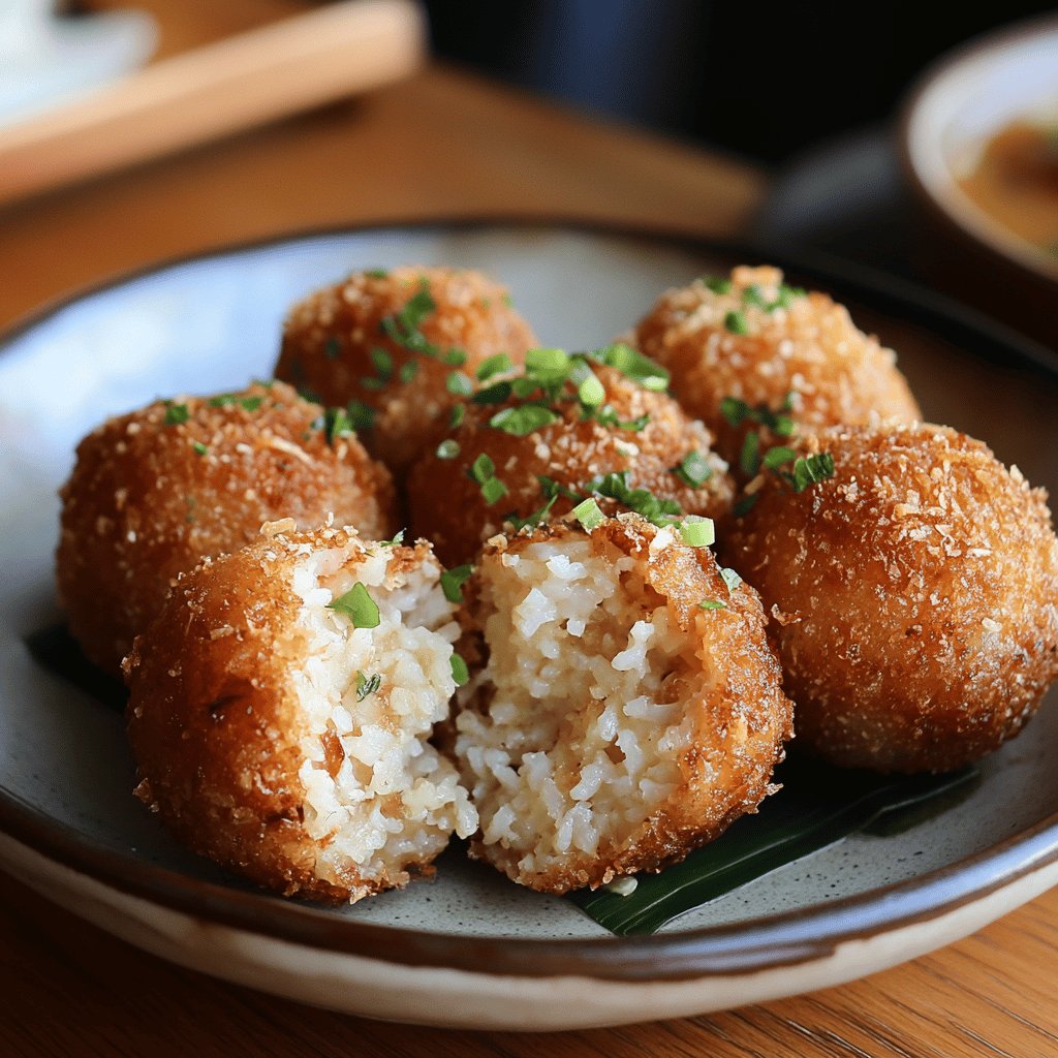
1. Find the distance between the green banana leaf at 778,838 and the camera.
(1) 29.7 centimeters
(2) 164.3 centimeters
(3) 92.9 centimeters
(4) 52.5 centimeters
(1)
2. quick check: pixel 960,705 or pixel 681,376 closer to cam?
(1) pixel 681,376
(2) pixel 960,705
(2)
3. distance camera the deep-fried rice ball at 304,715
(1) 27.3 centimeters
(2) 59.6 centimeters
(1)
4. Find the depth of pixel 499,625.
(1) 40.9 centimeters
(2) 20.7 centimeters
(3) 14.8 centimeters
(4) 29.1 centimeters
(4)
